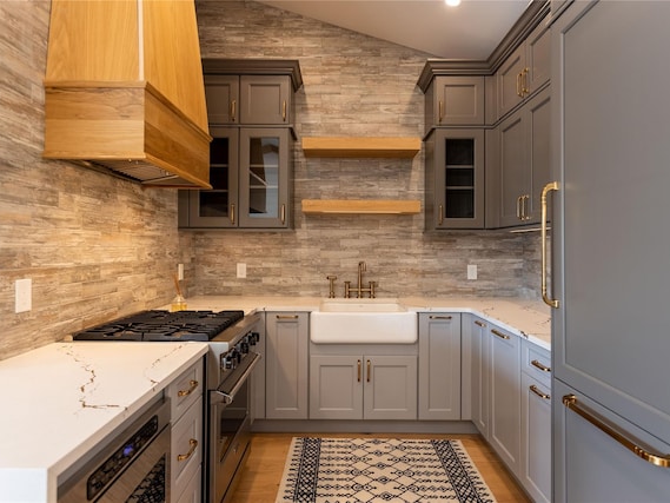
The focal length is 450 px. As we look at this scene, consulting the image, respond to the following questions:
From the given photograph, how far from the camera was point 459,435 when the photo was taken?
3002mm

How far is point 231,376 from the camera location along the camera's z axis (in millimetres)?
2014

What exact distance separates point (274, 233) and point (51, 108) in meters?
1.95

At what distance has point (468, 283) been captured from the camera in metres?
3.51

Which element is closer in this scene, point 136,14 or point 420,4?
point 136,14

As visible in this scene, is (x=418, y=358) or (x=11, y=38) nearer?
(x=11, y=38)

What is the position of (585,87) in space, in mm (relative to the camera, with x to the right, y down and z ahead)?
(698, -455, 1233)

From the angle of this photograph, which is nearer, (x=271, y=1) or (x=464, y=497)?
(x=464, y=497)

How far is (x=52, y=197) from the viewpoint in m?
1.77

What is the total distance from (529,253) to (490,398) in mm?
1271

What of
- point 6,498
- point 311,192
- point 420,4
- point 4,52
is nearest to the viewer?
point 6,498

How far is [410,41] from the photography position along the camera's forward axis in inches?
134

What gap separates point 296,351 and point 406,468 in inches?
38.2

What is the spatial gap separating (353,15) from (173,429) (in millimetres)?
3005

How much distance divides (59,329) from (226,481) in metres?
0.97

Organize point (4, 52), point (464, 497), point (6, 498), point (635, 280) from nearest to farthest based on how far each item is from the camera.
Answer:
point (6, 498), point (635, 280), point (4, 52), point (464, 497)

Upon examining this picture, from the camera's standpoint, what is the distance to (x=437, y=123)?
10.4 ft

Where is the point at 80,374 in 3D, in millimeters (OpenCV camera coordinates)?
(-761, 367, 1340)

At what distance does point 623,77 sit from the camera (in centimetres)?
106

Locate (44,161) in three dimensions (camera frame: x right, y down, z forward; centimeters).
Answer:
(-112, -34, 172)

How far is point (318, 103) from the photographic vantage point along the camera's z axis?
11.6 ft

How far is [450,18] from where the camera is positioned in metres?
2.95

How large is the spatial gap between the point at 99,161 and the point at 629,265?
2037mm
